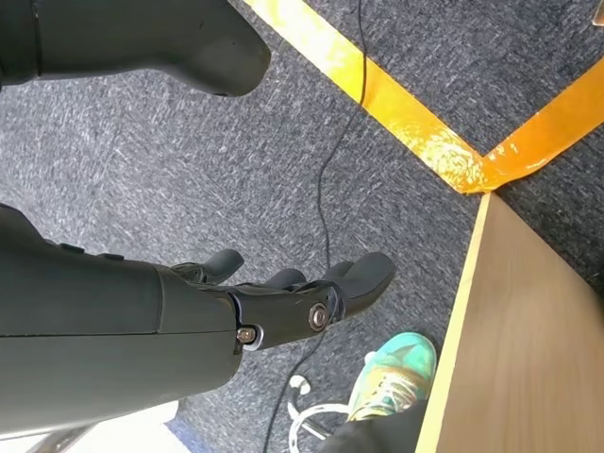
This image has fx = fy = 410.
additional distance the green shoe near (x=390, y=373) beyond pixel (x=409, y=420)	7.4 inches
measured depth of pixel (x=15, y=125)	40.8 inches
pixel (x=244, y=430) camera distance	42.9 inches
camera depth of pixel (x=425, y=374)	27.9 inches
